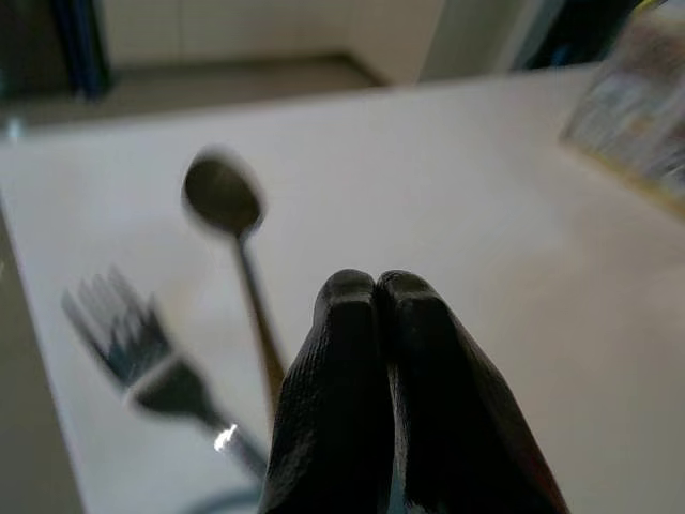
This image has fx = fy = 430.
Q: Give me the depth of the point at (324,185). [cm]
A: Approximately 27.3 centimeters.
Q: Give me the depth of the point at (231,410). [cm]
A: Approximately 16.4 centimeters.
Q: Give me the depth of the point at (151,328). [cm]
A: Approximately 17.9 centimeters.
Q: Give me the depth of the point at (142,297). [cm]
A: Approximately 18.8 centimeters.
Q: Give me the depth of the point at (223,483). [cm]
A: Approximately 14.7 centimeters.
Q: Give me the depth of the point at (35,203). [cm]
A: Approximately 21.2 centimeters.
